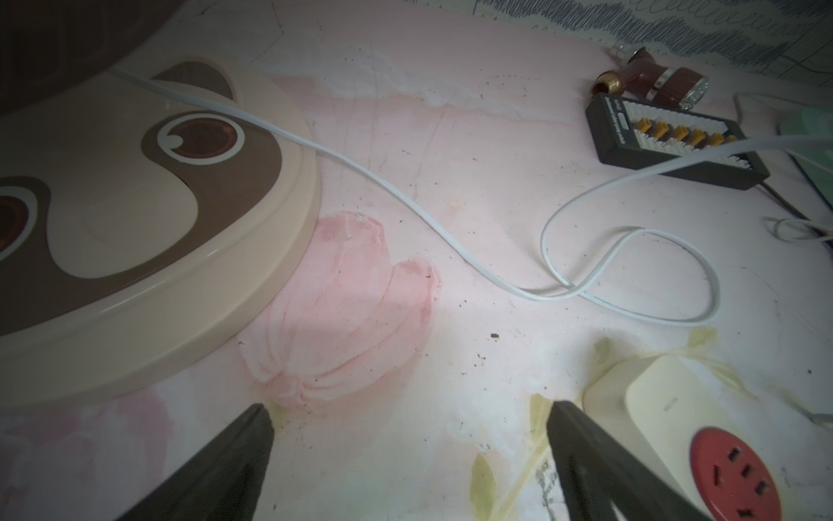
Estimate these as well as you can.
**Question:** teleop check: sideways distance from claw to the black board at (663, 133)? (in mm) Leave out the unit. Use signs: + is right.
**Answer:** +220

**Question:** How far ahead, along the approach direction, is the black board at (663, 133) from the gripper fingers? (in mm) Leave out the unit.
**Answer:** 209

